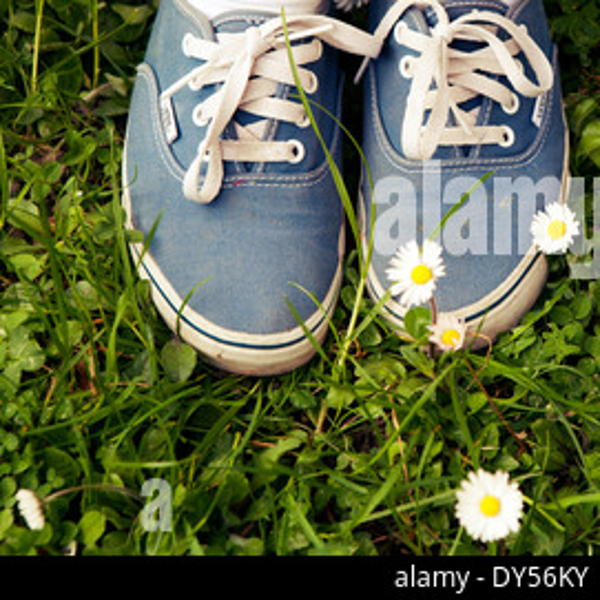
**What distance separates the shoe tongue at 242,116 from the camera in inches? Answer in JSON.**
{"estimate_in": 23.0}

**Pixel 49,339 — depth in inches? Answer in JSON.**
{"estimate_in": 22.7}

**Tell me the distance between the shoe tongue at 242,116 and pixel 583,145. Give it in inches. Answer in JSON.**
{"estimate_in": 6.3}

**What distance is the blue denim sneaker at 461,145 from the camera at in inches? Answer in JSON.**
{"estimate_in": 23.3}

**Please compute the straight-line distance between pixel 49,339 and the blue denim sneaker at 461,145. Give it in inches. Answer in JSON.**
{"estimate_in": 7.7}

